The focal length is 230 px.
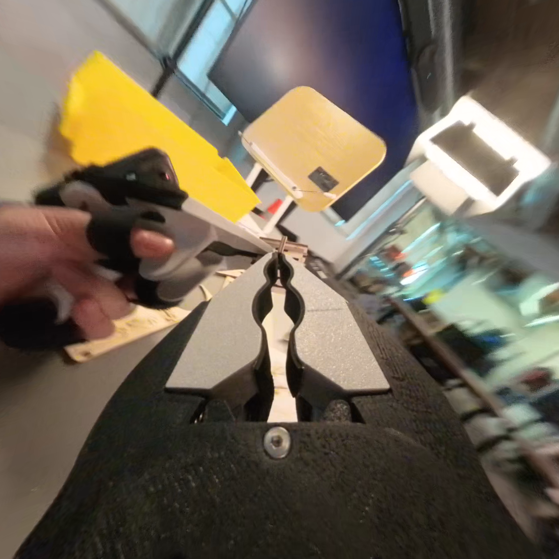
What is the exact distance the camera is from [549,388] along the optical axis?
4.809 ft

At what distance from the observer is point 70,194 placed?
0.530ft

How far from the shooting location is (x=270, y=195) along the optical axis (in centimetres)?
327.7

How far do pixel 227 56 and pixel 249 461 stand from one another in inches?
61.56

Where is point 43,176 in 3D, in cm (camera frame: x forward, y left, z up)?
(25.5, 25.6, 11.1)

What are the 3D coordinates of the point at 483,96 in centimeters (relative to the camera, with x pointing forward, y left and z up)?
(274.7, -239.2, 214.0)

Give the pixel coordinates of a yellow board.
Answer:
(136, 145)

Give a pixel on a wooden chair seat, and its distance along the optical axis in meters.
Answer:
(314,145), 0.582 meters

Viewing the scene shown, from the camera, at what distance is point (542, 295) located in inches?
175.85

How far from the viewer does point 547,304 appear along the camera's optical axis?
4.399 meters

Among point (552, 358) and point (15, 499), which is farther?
point (552, 358)

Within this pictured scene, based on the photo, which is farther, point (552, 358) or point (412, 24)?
point (552, 358)

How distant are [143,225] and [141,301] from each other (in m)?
0.053

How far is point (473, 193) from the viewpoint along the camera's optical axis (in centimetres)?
66.1

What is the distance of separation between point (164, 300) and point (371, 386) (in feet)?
0.451

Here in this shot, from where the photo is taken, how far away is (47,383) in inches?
5.56

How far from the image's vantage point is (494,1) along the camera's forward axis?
85.18 inches

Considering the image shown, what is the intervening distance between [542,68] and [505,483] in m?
4.656

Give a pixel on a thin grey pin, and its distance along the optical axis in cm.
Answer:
(282,242), 16.0 cm

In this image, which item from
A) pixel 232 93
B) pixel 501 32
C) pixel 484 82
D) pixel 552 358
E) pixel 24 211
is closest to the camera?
pixel 24 211
